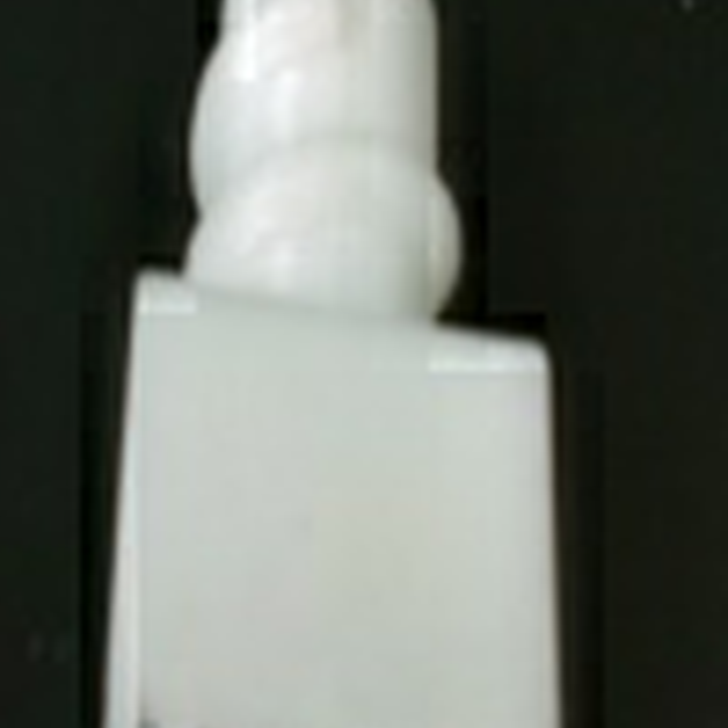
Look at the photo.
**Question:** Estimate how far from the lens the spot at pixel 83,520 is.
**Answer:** 10.8 centimetres

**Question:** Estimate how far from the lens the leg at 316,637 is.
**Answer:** 7.8 centimetres

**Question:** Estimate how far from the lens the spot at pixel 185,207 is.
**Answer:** 11.9 centimetres

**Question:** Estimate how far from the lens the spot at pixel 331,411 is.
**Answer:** 8.3 centimetres

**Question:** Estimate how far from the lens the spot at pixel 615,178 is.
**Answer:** 12.9 centimetres

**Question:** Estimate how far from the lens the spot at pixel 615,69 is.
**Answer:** 13.3 centimetres

